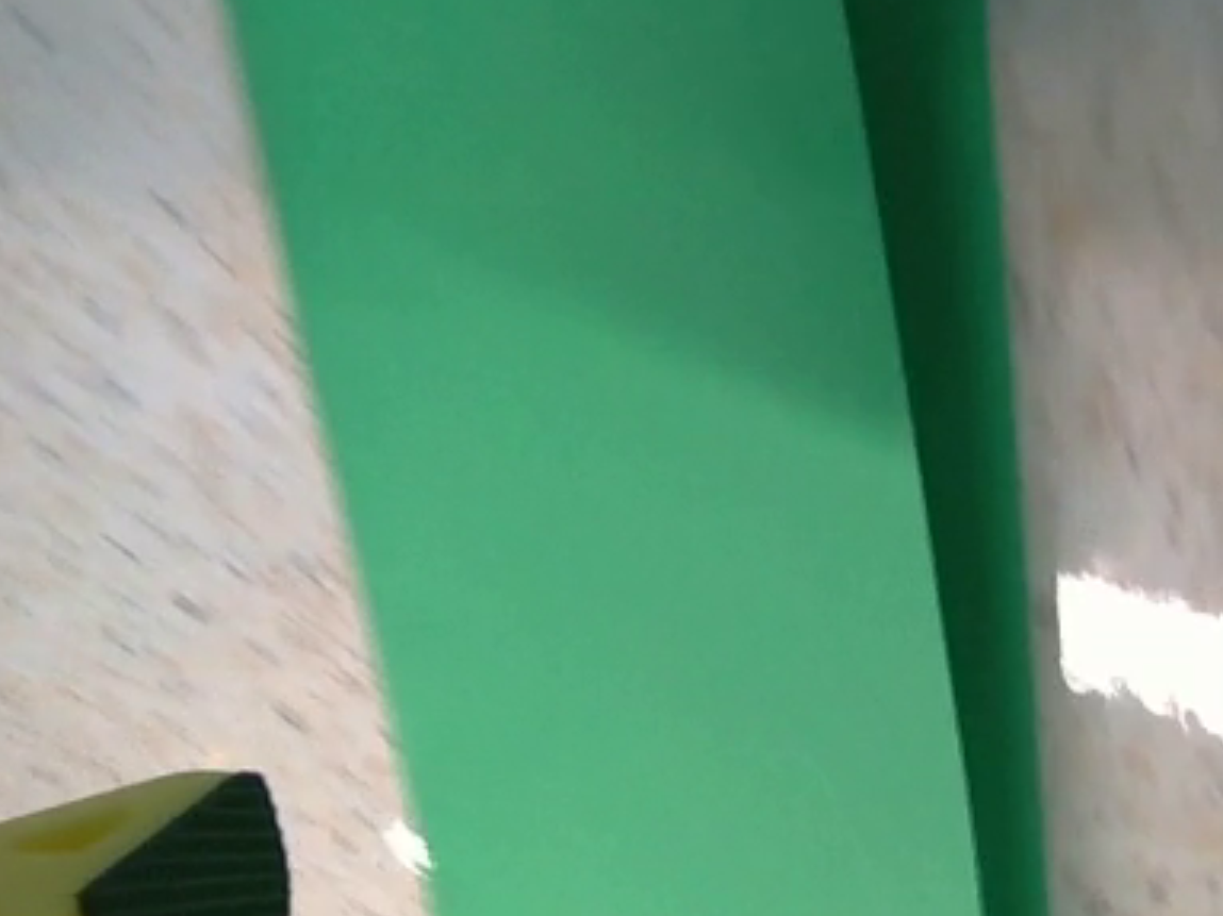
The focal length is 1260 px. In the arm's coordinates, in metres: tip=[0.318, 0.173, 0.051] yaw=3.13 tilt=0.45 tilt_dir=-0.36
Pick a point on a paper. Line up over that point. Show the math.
Paper: at (611, 390)
Where the gripper would land: (990, 565)
Error right in the picture: about -0.046 m
Error up in the picture: about 0.014 m
Picture right, in the arm's axes = (cos(yaw), sin(yaw)) = (cos(3.13), sin(3.13)) = (-1.000, 0.012)
Picture up, in the arm's axes = (-sin(yaw), cos(yaw)) = (-0.012, -1.000)
Move = error right * picture right + error up * picture up = -0.046 * (-1.000, 0.012) + 0.014 * (-0.012, -1.000) = (0.046, -0.015) m
Target = tip + move = (0.318, 0.173) + (0.046, -0.015) = (0.364, 0.158) m
Distance to move = sqrt(0.046^2 + (-0.015)^2) = 0.048 m
Lined up already (within 0.02 m)? 0.048 >= 0.02, so no
